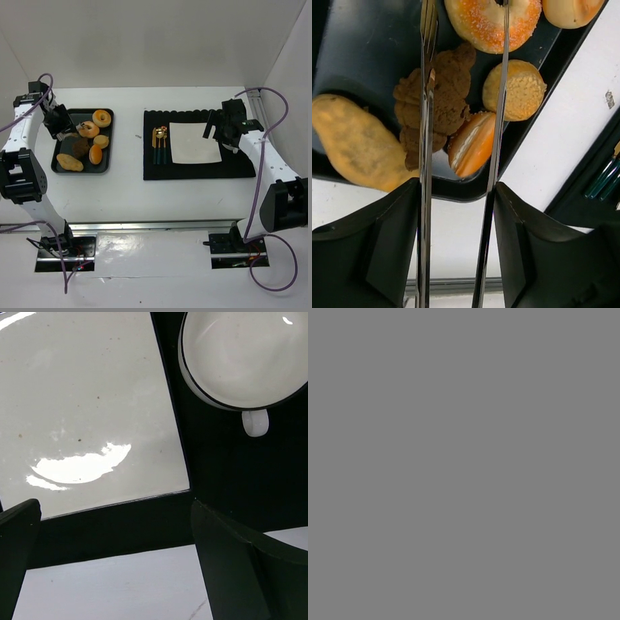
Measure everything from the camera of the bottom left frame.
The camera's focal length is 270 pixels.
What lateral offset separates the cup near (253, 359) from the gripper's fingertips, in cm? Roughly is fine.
Right: 12 centimeters

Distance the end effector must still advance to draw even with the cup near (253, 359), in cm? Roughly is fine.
Approx. 15 centimeters

